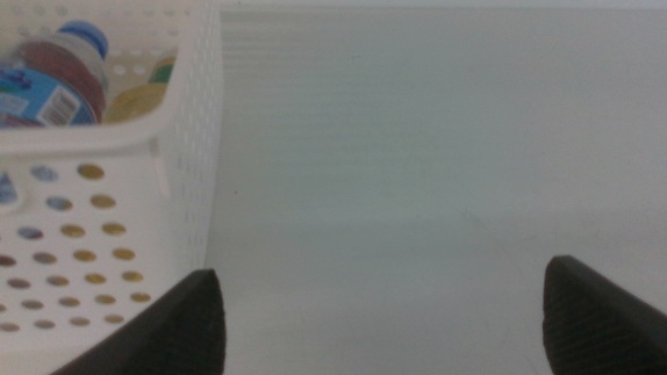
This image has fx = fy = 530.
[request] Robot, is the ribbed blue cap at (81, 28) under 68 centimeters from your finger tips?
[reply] Yes
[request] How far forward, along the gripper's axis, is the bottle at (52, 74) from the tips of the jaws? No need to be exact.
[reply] 20 centimeters
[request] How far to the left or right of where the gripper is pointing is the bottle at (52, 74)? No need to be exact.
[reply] 18 centimeters to the left
